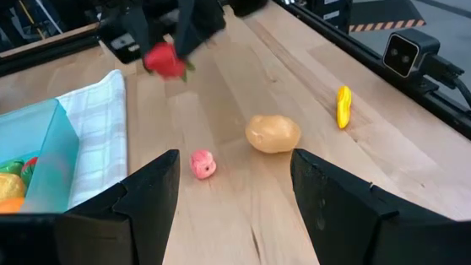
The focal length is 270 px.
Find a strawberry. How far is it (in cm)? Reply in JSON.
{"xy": [164, 61], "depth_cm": 23.3}
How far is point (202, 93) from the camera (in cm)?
41.4
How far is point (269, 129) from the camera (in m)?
0.281
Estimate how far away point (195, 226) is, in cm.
25.5
